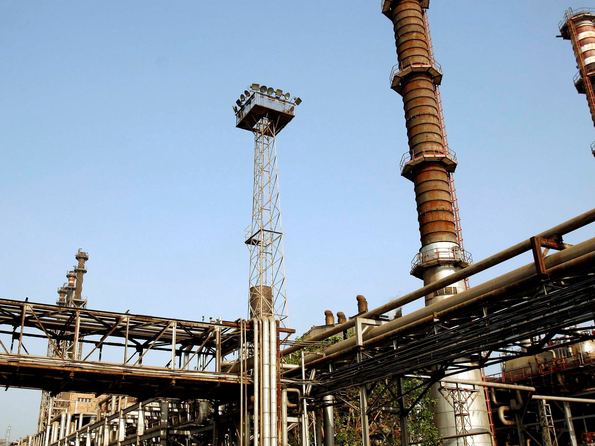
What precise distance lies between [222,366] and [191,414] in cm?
501

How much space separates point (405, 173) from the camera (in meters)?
43.0

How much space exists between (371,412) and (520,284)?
1117cm

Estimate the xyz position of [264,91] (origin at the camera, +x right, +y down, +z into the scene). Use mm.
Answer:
(-1977, -7711, 34592)

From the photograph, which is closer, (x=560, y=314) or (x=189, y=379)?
(x=560, y=314)

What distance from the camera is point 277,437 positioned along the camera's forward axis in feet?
75.8

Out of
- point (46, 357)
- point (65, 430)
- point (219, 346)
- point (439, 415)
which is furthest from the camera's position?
point (65, 430)

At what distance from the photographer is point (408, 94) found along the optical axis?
44561 mm

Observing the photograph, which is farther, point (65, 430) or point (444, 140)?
point (65, 430)

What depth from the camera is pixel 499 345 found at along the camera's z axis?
1700 cm

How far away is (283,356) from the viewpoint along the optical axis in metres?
26.7

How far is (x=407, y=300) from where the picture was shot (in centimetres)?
1812

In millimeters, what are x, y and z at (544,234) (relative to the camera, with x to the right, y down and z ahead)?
(6051, 304, 14535)

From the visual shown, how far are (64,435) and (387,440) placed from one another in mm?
40652

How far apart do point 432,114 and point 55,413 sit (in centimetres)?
6083

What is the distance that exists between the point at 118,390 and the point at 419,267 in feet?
76.0

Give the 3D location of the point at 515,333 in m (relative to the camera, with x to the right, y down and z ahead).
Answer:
(5.95, 3.04, 16.01)

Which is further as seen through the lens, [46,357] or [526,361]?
[526,361]

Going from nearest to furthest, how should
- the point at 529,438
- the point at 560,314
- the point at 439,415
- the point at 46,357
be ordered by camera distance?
1. the point at 560,314
2. the point at 46,357
3. the point at 439,415
4. the point at 529,438

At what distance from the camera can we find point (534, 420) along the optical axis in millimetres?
45327

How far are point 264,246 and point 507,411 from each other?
24.5 meters

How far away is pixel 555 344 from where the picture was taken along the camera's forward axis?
16376 mm

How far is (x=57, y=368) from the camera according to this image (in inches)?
842
